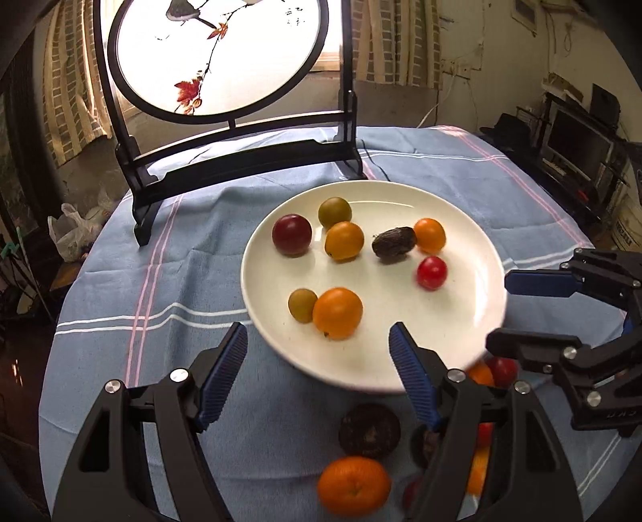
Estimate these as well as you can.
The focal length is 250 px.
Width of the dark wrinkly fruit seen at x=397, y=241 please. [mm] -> 27 millimeters
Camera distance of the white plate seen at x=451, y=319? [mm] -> 193 millimeters
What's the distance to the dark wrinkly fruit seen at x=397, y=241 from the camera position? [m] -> 0.23 meters
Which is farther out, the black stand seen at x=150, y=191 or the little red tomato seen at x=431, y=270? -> the black stand
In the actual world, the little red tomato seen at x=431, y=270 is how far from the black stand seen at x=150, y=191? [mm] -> 405 millimeters
